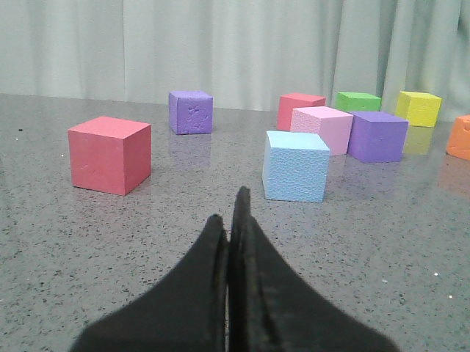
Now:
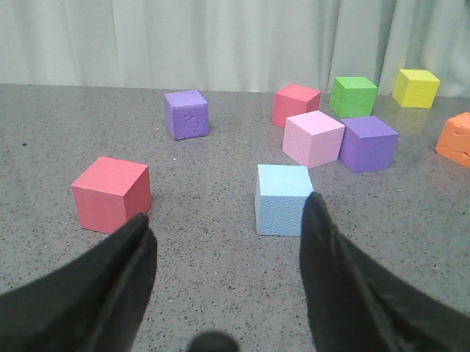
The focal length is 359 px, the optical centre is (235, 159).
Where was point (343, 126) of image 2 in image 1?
[351, 115]
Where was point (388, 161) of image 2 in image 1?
[400, 153]
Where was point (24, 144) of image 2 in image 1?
[20, 130]
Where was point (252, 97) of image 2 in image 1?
[256, 113]
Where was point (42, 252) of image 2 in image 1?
[27, 202]
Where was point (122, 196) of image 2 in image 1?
[122, 140]
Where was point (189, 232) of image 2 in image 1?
[192, 195]
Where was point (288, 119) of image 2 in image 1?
[295, 109]
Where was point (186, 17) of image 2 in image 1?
[193, 34]
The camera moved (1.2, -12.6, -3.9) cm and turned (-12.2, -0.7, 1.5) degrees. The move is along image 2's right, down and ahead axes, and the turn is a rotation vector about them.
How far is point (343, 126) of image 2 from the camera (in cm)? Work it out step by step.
In image 1: (351, 115)
Lens distortion: small
Corrected for the turn = (351, 115) rotated by (12.2, 0.7, -1.5) degrees = (360, 30)
Parallax in y = 30 - 126 = -96 px
Pixels from centre = 30 - 159 = -129 px
Depth = (focal length · move down - pixels from centre · move ahead) / parallax = (359 · (-12.6) - (-129) · (-3.9)) / (-96) = (-4523.4 - 503.1) / (-96) = -5026.5 / (-96) = 52.4 cm
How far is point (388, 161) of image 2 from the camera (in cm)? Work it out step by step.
In image 1: (400, 153)
Lens distortion: small
Corrected for the turn = (400, 153) rotated by (12.2, 0.7, -1.5) degrees = (409, 70)
Parallax in y = 70 - 161 = -91 px
Pixels from centre = 70 - 159 = -89 px
Depth = (focal length · move down - pixels from centre · move ahead) / parallax = (359 · (-12.6) - (-89) · (-3.9)) / (-91) = (-4523.4 - 347.1) / (-91) = -4870.5 / (-91) = 53.5 cm
